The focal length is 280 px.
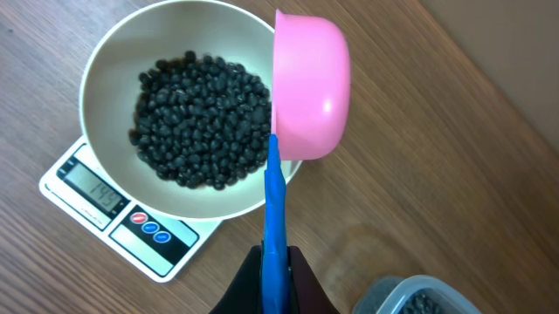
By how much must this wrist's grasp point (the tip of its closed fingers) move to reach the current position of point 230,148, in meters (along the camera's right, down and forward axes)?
(-0.042, -0.042, 0.162)

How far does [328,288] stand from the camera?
330 millimetres

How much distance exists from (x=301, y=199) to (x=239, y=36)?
186 millimetres

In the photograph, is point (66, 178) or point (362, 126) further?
point (362, 126)

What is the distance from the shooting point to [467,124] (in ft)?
1.279

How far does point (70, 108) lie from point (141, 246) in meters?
0.155

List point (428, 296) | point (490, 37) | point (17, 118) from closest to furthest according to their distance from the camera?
point (17, 118)
point (428, 296)
point (490, 37)

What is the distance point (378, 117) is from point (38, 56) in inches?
14.80

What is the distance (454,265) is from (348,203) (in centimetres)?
17.6

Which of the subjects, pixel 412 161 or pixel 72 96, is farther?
pixel 412 161

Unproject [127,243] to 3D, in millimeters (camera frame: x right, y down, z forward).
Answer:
(-142, 83, 269)

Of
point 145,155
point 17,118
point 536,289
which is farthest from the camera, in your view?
point 536,289

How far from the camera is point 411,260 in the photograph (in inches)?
14.05

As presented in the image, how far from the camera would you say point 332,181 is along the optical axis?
0.339 m

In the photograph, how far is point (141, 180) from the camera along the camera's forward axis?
0.221 metres

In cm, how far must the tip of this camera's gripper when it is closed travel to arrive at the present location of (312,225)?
24.3

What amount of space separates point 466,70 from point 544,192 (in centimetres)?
21.7

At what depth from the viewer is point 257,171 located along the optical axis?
0.881 feet

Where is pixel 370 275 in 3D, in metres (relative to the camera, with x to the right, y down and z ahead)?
(0.115, 0.145, 0.343)

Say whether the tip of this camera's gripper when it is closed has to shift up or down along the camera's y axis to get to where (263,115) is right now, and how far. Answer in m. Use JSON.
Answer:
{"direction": "up", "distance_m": 0.073}

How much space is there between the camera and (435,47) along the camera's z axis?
15.16 inches

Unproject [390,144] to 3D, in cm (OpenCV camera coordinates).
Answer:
(14.6, -1.6, 36.0)

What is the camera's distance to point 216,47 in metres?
0.258

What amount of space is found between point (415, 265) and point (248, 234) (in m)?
0.219

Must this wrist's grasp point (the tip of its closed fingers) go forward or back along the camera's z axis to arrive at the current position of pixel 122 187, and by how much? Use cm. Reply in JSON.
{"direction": "forward", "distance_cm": 10.0}

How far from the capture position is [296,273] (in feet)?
0.235
